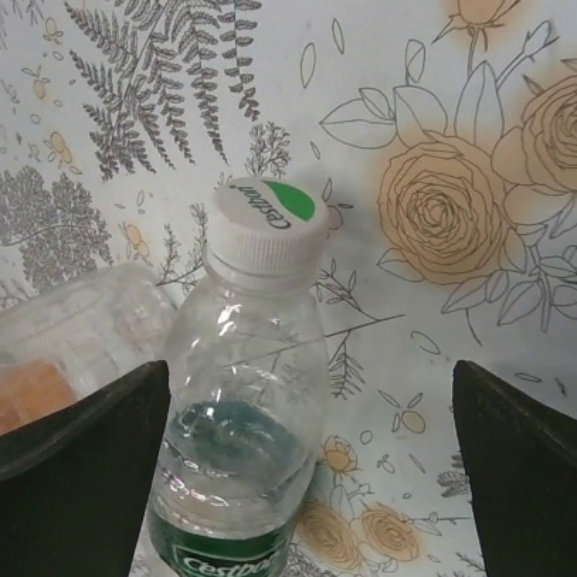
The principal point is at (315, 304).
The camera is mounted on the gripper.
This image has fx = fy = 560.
**Report the 3D vector pointing from the gripper's fingertips to the bottle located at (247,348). Axes: x right, y down, z forward. Units: millimetres.**
[-19, -6, 22]

